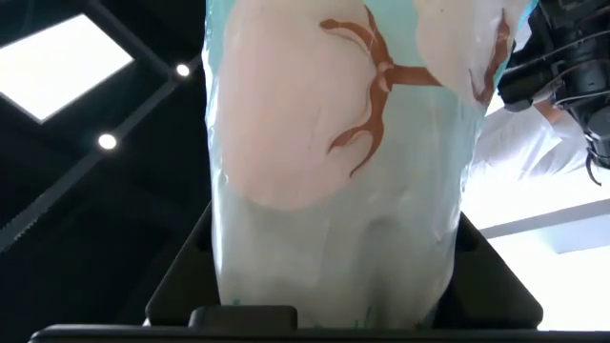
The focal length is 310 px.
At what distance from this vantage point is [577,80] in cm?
33.2

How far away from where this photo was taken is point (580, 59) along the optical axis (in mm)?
323

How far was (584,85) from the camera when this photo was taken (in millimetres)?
329

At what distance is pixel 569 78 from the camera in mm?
336

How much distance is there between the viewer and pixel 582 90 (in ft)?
1.09
